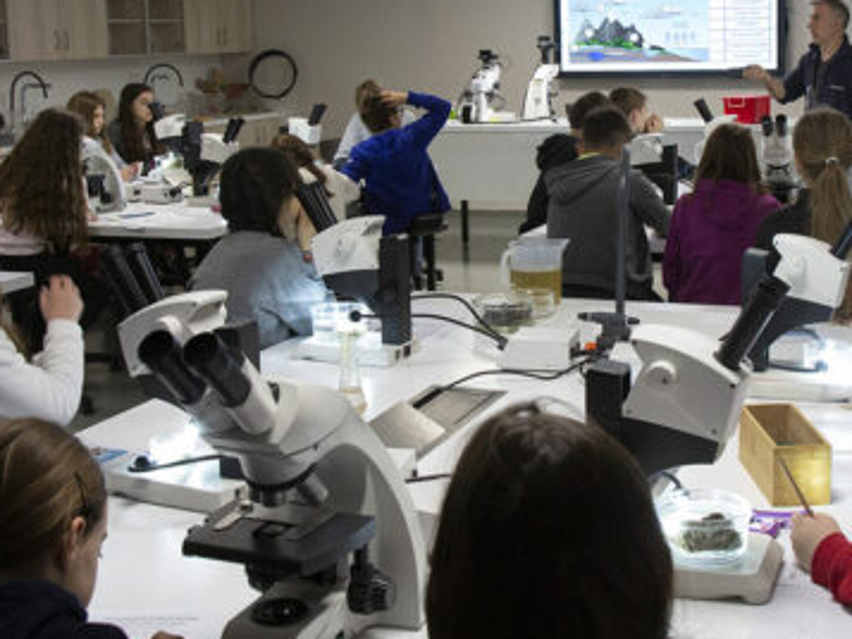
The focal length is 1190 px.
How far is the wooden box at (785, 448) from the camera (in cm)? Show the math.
Edges: (784, 402), (784, 507)
True size ≈ 17.9 cm
Size in pixels = 507 - 402 = 105 px
Distance from the camera = focal length · true size / size in pixels = 1190 · 17.9 / 105 = 202.9 cm
